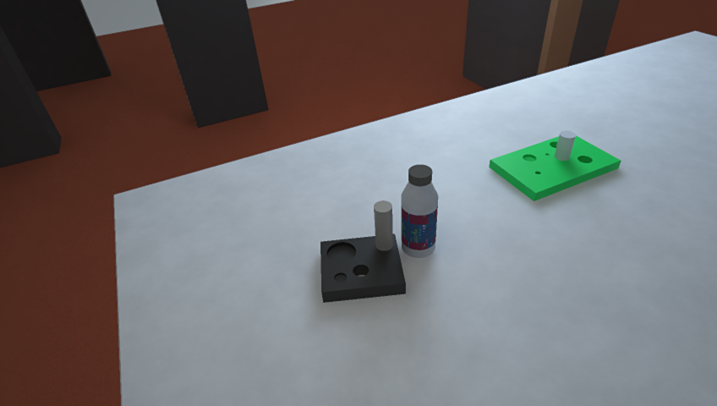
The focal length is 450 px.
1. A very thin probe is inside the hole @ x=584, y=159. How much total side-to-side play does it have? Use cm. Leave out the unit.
2
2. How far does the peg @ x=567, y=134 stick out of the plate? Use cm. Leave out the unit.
4
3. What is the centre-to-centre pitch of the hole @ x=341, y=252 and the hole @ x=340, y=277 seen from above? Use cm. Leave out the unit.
5
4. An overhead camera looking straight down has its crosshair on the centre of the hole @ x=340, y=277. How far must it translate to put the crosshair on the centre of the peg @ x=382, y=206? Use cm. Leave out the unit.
8
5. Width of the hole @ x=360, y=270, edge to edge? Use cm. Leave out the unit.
2
